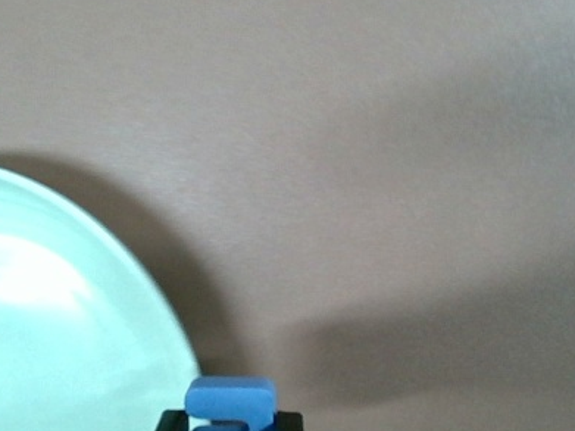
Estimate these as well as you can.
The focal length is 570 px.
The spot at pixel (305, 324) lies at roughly 21 cm from the camera.
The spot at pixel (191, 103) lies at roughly 21 cm from the camera.
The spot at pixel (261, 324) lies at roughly 21 cm from the camera.
